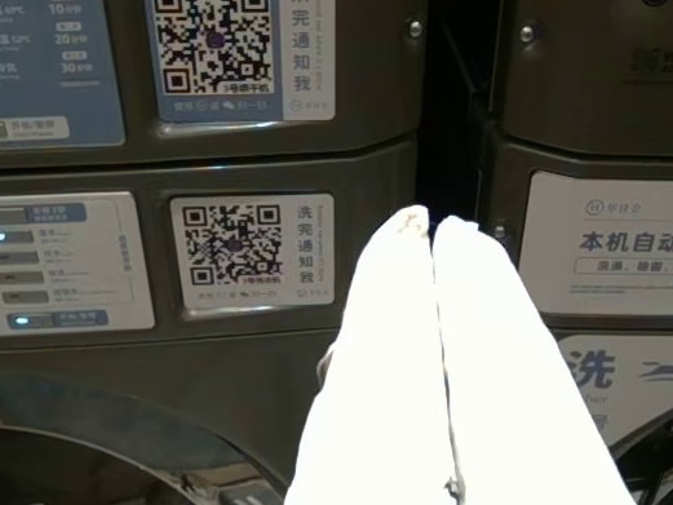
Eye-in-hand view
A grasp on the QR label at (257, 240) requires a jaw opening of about 99 mm.
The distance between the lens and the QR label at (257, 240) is 547 mm.
